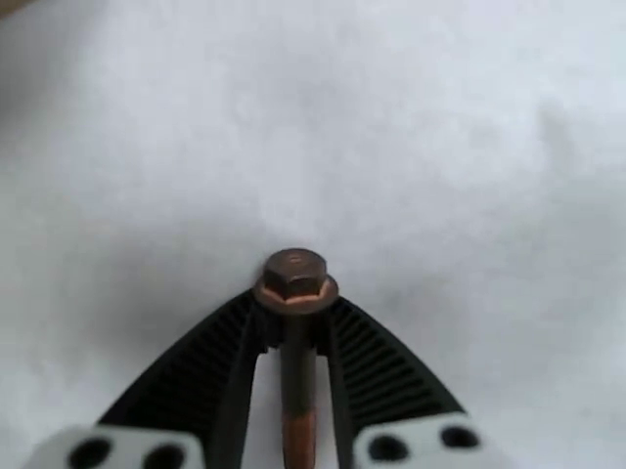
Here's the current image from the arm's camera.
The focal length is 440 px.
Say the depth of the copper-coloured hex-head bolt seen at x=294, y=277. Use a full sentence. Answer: Looking through the camera, the copper-coloured hex-head bolt seen at x=294, y=277 is about 0.116 m away.
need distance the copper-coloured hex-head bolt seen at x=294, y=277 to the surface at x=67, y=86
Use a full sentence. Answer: Measured point to point, the copper-coloured hex-head bolt seen at x=294, y=277 and the surface at x=67, y=86 are 0.076 m apart.
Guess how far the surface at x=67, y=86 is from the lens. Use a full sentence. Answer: The camera sees the surface at x=67, y=86 at a depth of 0.113 m.
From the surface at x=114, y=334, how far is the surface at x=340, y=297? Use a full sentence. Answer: The actual distance between the surface at x=114, y=334 and the surface at x=340, y=297 is close to 0.075 m.
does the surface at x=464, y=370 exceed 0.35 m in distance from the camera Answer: No.
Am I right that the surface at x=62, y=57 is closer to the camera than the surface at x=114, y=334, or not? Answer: Yes.
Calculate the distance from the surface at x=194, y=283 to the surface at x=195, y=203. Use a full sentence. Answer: The direct distance between the surface at x=194, y=283 and the surface at x=195, y=203 works out to 0.026 m.
